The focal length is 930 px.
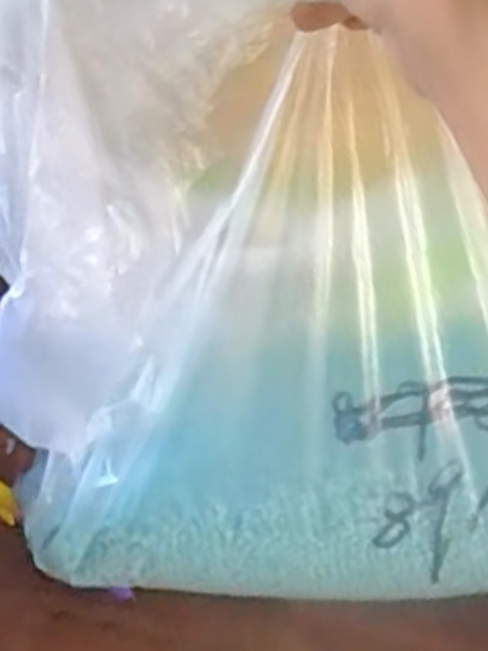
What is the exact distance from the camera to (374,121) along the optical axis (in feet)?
1.32

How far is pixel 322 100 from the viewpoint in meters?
0.40

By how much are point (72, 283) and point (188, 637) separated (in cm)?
22.4

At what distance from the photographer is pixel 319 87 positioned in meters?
0.39

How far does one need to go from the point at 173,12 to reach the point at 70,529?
259mm

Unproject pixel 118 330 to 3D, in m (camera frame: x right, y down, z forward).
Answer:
(-0.053, 0.001, 0.402)

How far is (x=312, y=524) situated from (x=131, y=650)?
12.1 centimetres

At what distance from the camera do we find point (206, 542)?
47.1cm

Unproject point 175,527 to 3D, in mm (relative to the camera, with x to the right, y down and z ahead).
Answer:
(-33, 96, 467)

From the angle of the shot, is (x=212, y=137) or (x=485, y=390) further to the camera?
(x=485, y=390)

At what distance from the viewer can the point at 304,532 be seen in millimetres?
469

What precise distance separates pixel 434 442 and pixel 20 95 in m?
0.26

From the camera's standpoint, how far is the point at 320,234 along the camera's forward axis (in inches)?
17.09

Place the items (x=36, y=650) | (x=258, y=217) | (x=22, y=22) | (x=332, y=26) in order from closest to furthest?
(x=22, y=22)
(x=332, y=26)
(x=258, y=217)
(x=36, y=650)

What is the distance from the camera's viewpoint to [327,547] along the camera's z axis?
1.553ft

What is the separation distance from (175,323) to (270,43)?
0.469ft

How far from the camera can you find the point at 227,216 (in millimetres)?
422

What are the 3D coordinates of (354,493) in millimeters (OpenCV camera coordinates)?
(55, 81, 469)

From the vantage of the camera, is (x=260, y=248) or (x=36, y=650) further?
(x=36, y=650)

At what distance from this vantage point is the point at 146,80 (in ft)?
1.24

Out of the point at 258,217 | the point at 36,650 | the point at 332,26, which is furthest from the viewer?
the point at 36,650

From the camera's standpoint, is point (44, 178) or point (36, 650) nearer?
point (44, 178)

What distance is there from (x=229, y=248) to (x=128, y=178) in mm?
70
